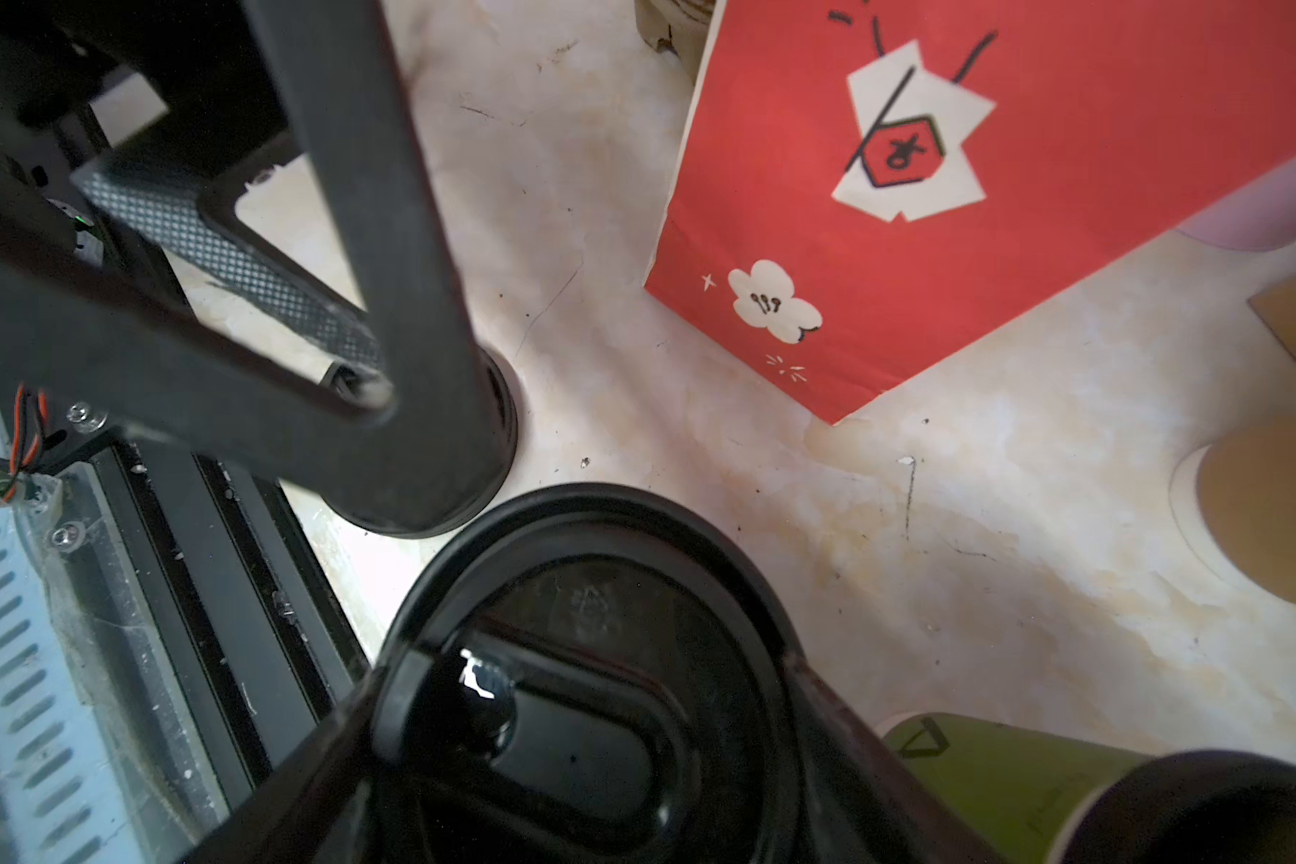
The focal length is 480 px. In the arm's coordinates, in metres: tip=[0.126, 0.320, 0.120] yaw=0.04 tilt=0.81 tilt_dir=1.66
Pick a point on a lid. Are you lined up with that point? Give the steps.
Lid: pixel (583, 724)
Going straight down, the gripper lands at: (579, 686)
Offset right in the picture ≈ 0.001 m
Offset up in the picture ≈ -0.003 m
Picture right, in the arm's axes = (cos(yaw), sin(yaw)) = (cos(0.04), sin(0.04)) = (0.999, 0.040)
Picture up, in the arm's axes = (-sin(yaw), cos(yaw)) = (-0.040, 0.999)
Move = offset right × picture right + offset up × picture up = 0.001 × (0.999, 0.040) + (-0.003) × (-0.040, 0.999) = (0.001, -0.003) m
Target = tip + move = (0.126, 0.320) + (0.001, -0.003) = (0.127, 0.317) m
Length of the move = √(0.001² + (-0.003)²) = 0.003 m
Lined up (within 0.02 m)? 0.003 < 0.02, so yes
